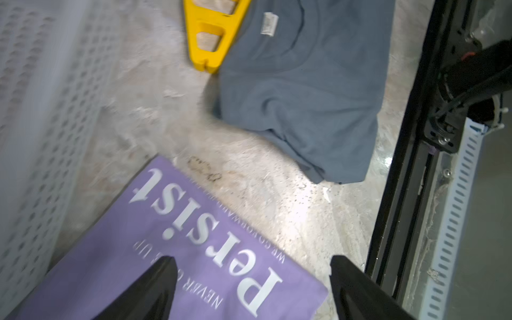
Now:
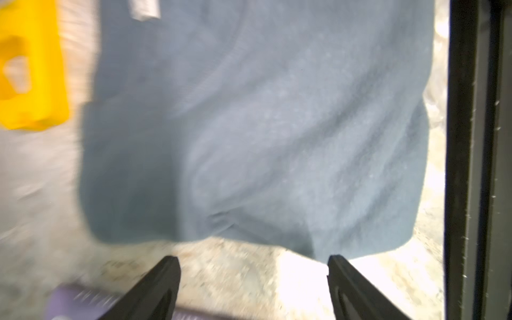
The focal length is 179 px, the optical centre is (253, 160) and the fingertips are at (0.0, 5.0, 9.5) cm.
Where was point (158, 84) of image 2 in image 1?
[265, 65]
